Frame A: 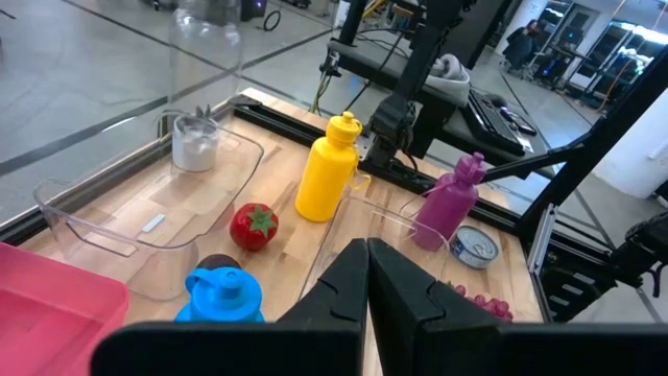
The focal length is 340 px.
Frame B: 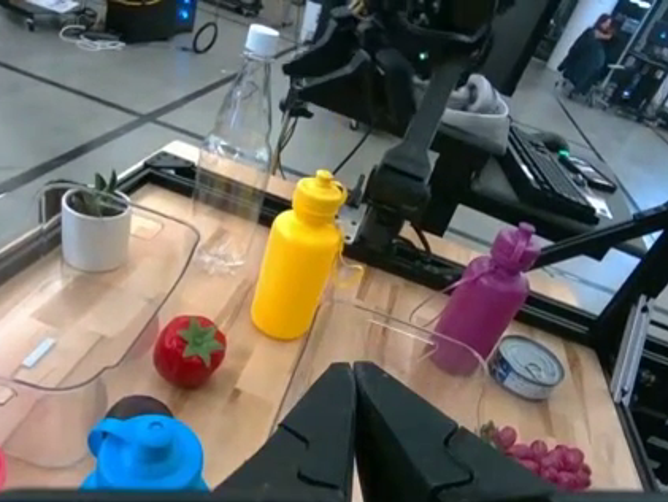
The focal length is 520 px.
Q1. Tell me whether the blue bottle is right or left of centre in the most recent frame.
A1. Left.

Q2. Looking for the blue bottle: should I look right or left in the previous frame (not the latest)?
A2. Left.

